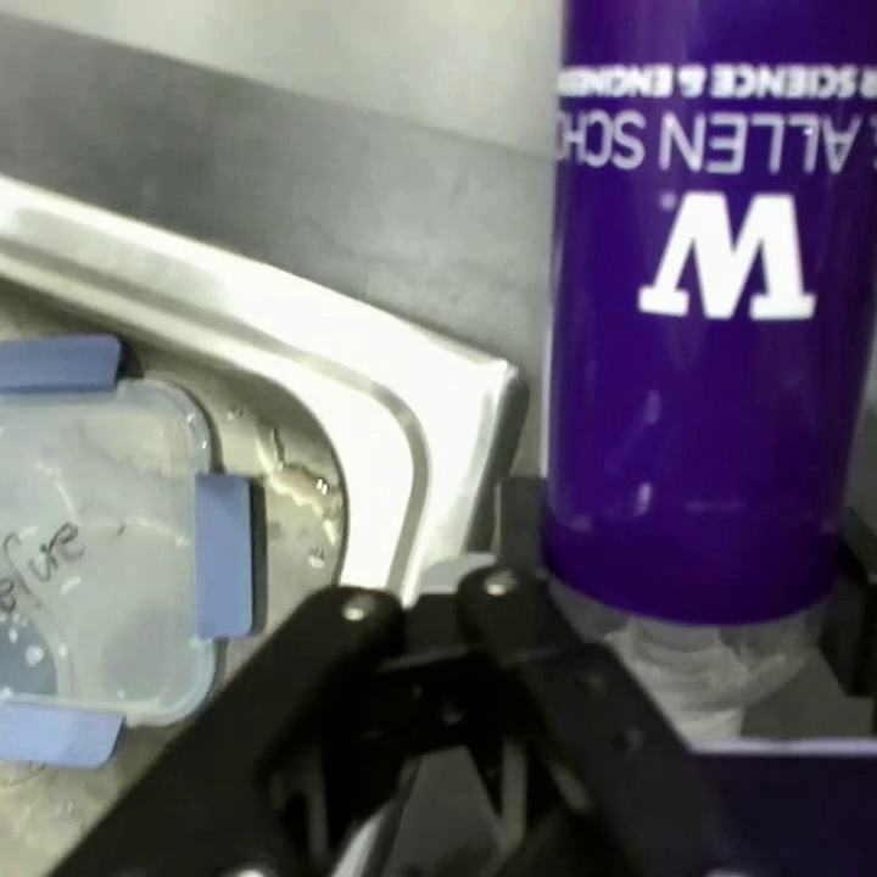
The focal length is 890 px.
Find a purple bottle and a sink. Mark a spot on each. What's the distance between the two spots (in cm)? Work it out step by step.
Purple bottle: pixel (721, 401), depth ≈ 12.3 cm
Sink: pixel (452, 415), depth ≈ 27.4 cm
Gap in the image plane ≈ 4.7 cm
Depth gap = 27.4 - 12.3 = 15.1 cm
Straight-line distance = √(gap in the image plane² + depth gap²) = √(4.7² + 15.1²) = 15.8 cm
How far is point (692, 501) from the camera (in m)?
0.128
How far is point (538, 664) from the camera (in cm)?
9.9
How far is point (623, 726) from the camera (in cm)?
8.9
